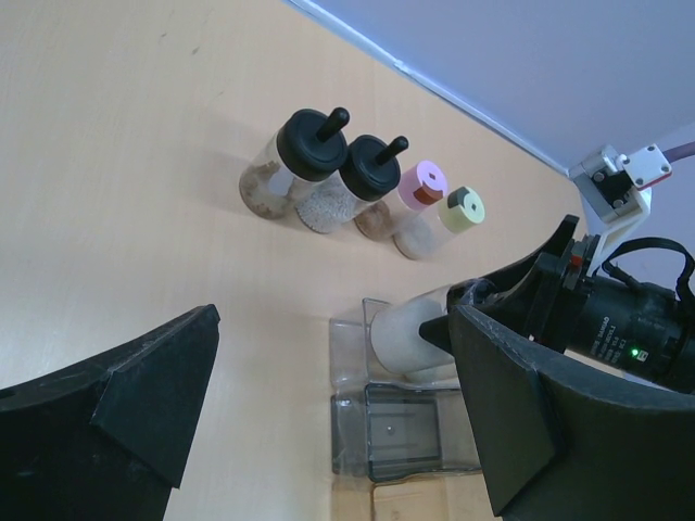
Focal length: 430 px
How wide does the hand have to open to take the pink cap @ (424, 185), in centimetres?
5.5 centimetres

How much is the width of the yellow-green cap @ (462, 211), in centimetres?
5.3 centimetres

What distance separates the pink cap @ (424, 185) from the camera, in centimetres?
45.0 centimetres

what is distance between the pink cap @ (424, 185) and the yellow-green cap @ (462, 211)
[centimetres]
5.9 centimetres

